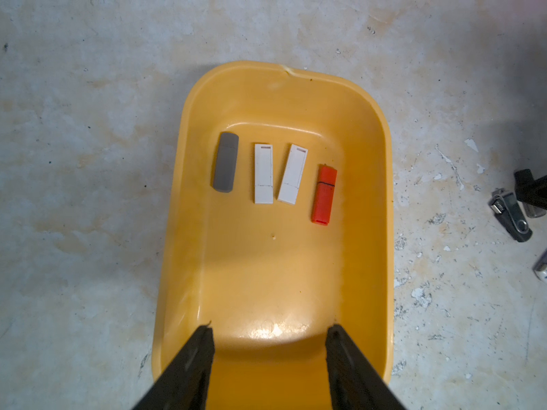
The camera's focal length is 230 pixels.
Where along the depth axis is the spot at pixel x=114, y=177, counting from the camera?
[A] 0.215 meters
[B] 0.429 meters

A

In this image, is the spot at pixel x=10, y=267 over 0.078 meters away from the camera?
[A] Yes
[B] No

A

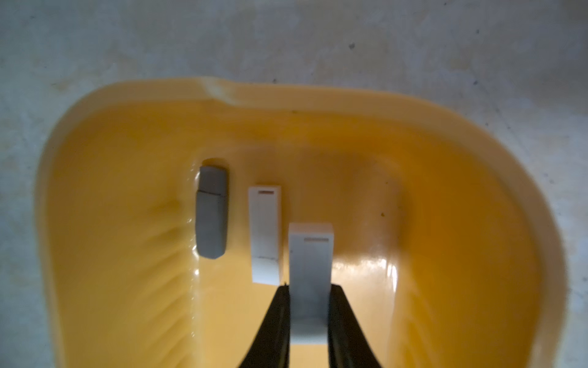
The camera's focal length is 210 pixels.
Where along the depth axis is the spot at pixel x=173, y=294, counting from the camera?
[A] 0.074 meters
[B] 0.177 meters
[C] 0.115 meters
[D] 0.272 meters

C

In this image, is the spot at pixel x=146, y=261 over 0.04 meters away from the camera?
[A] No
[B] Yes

B

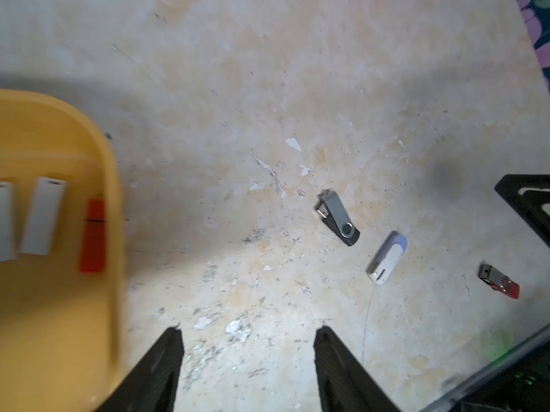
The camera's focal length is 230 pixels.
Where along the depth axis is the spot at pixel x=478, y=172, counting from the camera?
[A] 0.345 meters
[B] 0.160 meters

A

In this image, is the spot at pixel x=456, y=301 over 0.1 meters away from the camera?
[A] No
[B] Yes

B

